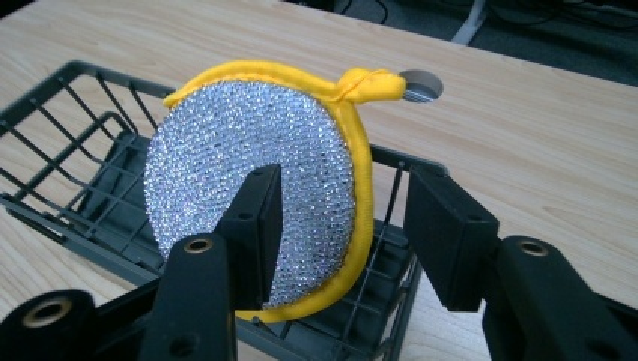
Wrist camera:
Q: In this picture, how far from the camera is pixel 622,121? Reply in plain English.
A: The scene depth at pixel 622,121 is 28.2 cm.
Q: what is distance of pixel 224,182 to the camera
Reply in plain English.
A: Seen from the camera, pixel 224,182 lies at a depth of 14.2 cm.
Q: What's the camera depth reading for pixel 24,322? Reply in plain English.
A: The range from the camera to pixel 24,322 is 5.1 cm.
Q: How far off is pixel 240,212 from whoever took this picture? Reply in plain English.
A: Looking through the camera, pixel 240,212 is about 7.6 cm away.
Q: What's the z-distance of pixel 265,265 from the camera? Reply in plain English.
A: The estimated depth of pixel 265,265 from the camera is 7.7 cm.
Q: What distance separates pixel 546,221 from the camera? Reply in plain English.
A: The depth of pixel 546,221 is 23.2 cm.
